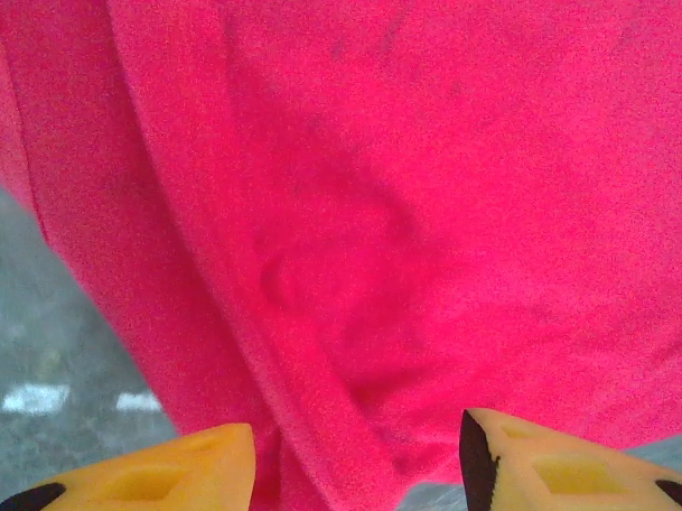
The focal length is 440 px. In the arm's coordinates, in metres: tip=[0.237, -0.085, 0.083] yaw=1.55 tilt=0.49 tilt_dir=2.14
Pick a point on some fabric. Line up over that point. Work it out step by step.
Fabric: pixel (352, 223)
Where the gripper would land: (287, 348)
Offset right in the picture ≈ 0.028 m
Offset up in the picture ≈ 0.039 m
Picture right, in the arm's axes = (cos(yaw), sin(yaw)) = (cos(1.55), sin(1.55)) = (0.021, 1.000)
Picture up, in the arm's axes = (-sin(yaw), cos(yaw)) = (-1.000, 0.021)
Move = offset right * picture right + offset up * picture up = 0.028 * (0.021, 1.000) + 0.039 * (-1.000, 0.021) = (-0.038, 0.029) m
Target = tip + move = (0.237, -0.085) + (-0.038, 0.029) = (0.199, -0.056) m
Distance to move = sqrt((-0.038)^2 + 0.029^2) = 0.048 m
Lined up before the move (within 0.02 m)? 0.048 >= 0.02, so no
